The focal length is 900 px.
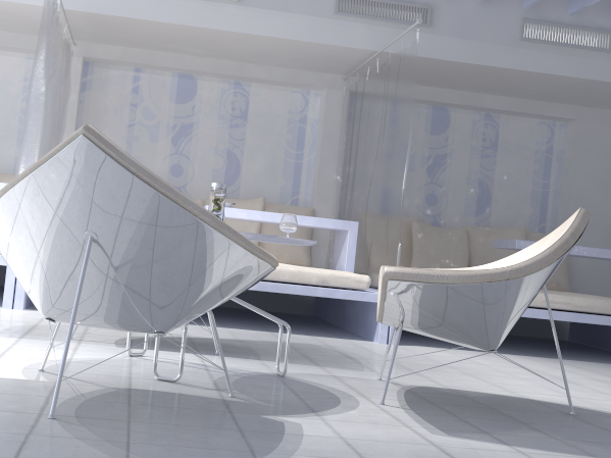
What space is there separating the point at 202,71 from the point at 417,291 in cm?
470

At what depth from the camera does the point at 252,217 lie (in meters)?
6.14

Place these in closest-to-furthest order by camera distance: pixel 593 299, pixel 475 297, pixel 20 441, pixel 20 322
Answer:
pixel 20 441 → pixel 475 297 → pixel 20 322 → pixel 593 299

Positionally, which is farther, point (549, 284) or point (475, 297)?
point (549, 284)

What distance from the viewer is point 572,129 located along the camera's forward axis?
797cm

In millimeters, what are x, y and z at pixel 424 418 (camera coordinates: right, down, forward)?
(377, 603, 2910)

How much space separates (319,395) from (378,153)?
3220 millimetres

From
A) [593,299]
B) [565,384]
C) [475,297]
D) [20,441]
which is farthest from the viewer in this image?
[593,299]

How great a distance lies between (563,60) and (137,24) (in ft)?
10.3

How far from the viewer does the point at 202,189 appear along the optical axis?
24.6 feet

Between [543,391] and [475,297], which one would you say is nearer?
[475,297]

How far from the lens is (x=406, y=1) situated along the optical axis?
659 cm

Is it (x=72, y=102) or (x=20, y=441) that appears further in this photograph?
(x=72, y=102)

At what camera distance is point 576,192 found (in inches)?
311

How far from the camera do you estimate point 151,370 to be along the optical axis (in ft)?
10.8

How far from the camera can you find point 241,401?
2838 mm

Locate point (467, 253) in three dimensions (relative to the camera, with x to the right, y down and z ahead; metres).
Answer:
(1.32, 0.20, 7.51)

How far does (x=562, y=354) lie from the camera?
20.3 ft

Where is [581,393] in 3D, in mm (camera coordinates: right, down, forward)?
(1217, 725, 4086)

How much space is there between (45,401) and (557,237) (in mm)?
1973

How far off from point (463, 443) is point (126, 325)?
1002mm

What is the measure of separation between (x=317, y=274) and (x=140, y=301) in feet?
9.70

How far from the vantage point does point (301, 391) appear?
3199 mm
